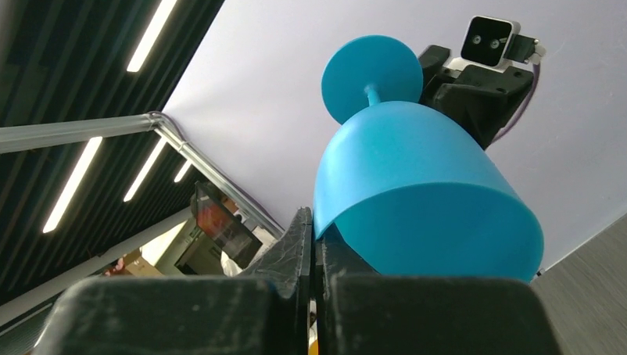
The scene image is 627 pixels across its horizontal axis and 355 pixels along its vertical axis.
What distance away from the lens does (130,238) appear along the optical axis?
4271mm

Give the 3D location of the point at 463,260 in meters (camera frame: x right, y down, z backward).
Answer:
(0.062, 0.034, -0.138)

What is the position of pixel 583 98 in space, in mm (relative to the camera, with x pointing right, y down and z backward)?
(540, -159, -657)

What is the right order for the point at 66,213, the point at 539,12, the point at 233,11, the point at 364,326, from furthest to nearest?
1. the point at 66,213
2. the point at 233,11
3. the point at 539,12
4. the point at 364,326

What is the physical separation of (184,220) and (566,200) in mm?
4284

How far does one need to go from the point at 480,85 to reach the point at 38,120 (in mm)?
2576

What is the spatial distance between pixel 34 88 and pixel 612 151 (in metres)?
2.545

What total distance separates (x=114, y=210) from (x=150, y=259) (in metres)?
0.775

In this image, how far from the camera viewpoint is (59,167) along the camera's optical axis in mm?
2585

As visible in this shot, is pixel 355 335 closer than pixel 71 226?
Yes

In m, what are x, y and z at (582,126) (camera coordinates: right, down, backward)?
(0.549, -0.104, -0.669)

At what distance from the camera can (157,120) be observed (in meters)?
0.892

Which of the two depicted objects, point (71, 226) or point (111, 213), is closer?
point (71, 226)

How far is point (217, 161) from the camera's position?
0.912 metres

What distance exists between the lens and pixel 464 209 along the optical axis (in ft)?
0.445

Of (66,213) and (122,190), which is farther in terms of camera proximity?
(122,190)

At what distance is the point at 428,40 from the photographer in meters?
0.705

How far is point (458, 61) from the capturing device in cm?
33.3

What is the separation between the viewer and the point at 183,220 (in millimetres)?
4341

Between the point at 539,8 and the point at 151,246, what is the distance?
14.418 feet

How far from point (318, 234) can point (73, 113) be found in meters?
2.712

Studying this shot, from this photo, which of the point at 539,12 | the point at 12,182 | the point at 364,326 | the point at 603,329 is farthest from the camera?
the point at 12,182

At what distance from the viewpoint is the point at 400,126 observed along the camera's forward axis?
5.17 inches
